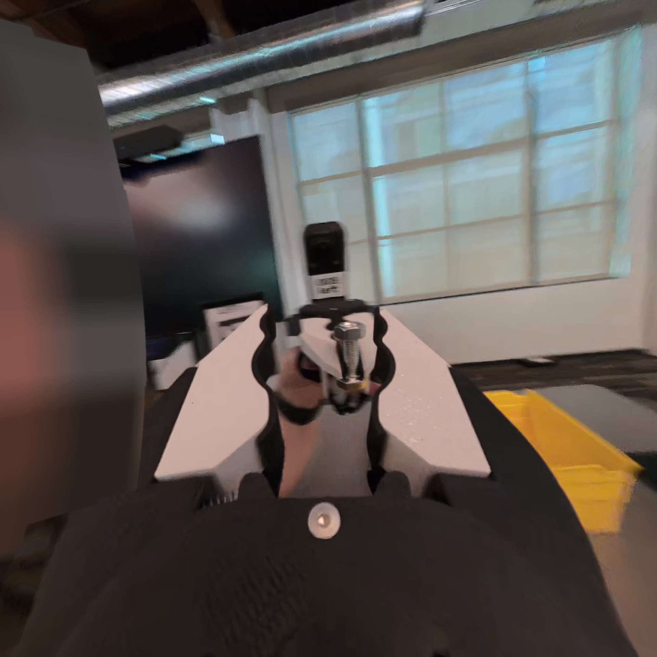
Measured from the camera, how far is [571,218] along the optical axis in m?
2.618

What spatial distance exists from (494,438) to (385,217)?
306.5 cm

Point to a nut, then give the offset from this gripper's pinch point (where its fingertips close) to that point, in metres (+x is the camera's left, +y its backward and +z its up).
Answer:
(350,384), offset (-0.014, -0.012, -0.048)

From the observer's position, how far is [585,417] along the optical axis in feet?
1.899

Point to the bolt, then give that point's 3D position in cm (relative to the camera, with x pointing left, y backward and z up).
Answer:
(350, 355), at (-1.3, -16.5, -1.6)

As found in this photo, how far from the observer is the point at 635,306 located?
102.52 inches

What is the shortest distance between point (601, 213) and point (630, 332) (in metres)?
1.172

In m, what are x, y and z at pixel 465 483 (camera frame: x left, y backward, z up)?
(-0.029, -0.059, -0.033)

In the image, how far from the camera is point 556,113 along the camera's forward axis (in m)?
2.495

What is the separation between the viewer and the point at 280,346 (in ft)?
7.211

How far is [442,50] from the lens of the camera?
2375 millimetres

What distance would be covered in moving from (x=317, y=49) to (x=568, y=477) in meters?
2.738

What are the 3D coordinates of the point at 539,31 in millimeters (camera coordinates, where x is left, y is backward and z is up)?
(-1770, -2312, 2487)

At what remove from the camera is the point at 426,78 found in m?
2.558

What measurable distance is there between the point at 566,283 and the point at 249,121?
336.7 cm

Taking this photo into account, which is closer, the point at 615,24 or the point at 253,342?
the point at 253,342

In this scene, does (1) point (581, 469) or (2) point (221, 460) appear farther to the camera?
(1) point (581, 469)

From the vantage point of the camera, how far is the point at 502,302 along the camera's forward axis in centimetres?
276.1

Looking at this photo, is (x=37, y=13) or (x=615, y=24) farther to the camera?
(x=615, y=24)
